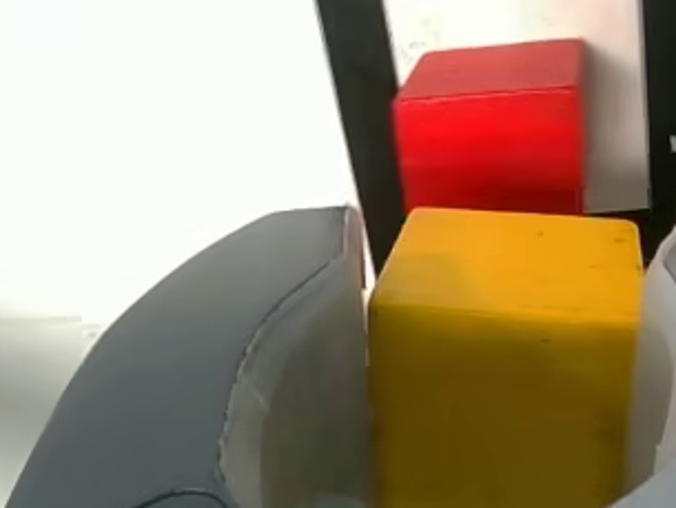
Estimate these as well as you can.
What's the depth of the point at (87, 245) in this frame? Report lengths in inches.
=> About 11.1 in.
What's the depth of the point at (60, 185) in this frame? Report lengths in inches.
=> About 10.7 in.
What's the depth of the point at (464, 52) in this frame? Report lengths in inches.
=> About 8.6 in.
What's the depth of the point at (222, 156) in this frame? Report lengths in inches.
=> About 10.0 in.
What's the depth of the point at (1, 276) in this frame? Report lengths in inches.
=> About 11.7 in.
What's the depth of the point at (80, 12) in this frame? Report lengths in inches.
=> About 9.6 in.
